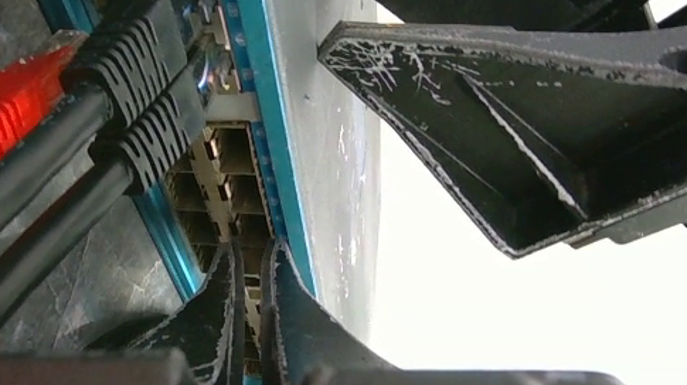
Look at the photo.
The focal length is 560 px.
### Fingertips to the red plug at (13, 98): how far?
8.3 cm

